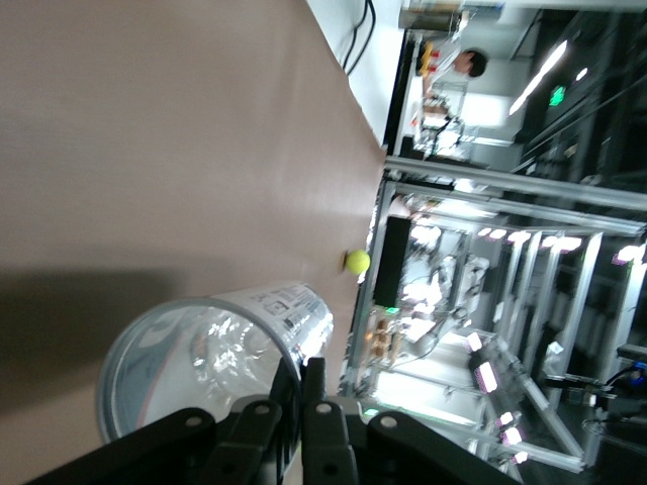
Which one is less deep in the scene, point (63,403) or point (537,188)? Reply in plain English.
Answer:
Closer: point (63,403)
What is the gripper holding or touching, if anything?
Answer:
The gripper appears to be holding a clear plastic container with a printed label.
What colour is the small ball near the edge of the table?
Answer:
The small ball is yellow-green.
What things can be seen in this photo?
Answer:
In view are a clear plastic container, a small ball, a tan tabletop, black gripper fingers, metal frames, bright lights, a green sign and a person in the background.
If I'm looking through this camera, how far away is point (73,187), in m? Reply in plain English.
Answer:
0.213 m, roughly.
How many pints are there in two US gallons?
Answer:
There are 16 pints in two US gallons.
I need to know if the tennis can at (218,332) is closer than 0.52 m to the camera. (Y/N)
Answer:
Y
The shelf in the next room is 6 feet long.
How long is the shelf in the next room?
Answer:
6 feet
